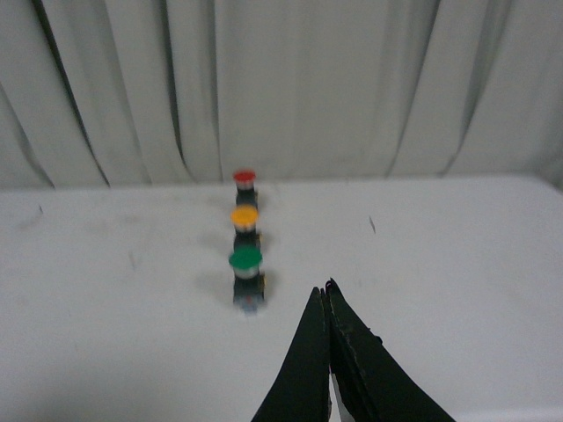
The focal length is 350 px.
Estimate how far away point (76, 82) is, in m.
0.561
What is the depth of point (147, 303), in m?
0.440
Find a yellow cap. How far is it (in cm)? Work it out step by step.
Position in the image: (244, 214)
Edges: (230, 217), (257, 217)
Span in the image = 257 - 230 = 27 px
Physical span ≈ 3.5 cm
Distance from the camera = focal length × physical span / span in the image = 350 × 3.5 / 27 = 45.4 cm
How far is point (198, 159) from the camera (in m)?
0.664
